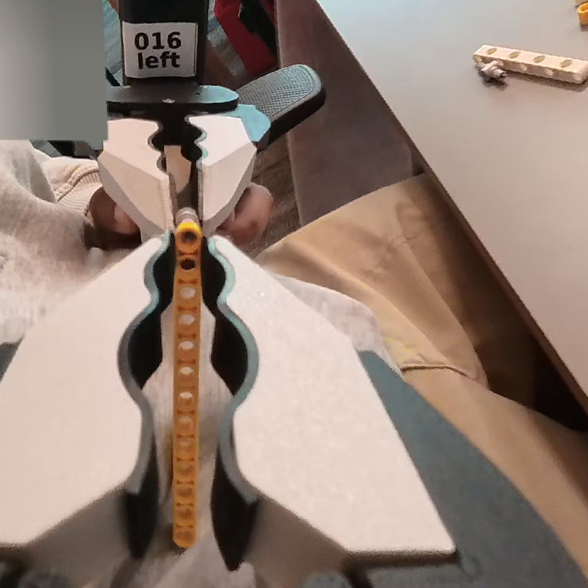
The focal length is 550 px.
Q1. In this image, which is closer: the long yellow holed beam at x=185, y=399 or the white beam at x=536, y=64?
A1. The long yellow holed beam.

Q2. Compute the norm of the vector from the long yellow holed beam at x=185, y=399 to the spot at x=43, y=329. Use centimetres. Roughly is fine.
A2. They're about 6 cm apart.

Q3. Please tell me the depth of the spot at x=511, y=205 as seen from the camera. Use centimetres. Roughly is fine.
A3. Looks like 29 cm.

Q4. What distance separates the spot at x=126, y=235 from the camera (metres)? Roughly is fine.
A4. Around 0.26 m.

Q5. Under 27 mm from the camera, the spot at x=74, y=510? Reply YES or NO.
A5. NO

